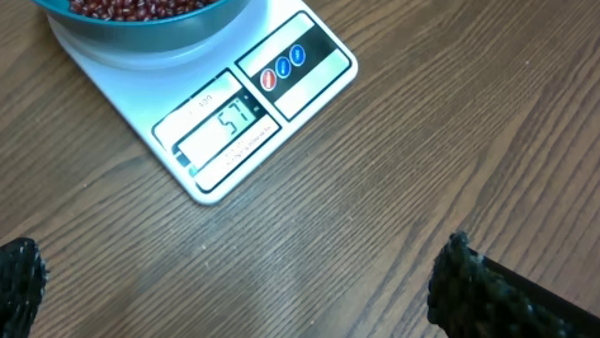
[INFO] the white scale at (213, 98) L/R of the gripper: left
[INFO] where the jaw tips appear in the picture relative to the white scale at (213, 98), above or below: below
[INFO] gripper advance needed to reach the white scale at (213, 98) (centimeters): 18.1
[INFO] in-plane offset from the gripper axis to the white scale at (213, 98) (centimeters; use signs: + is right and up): -2.1, -3.8
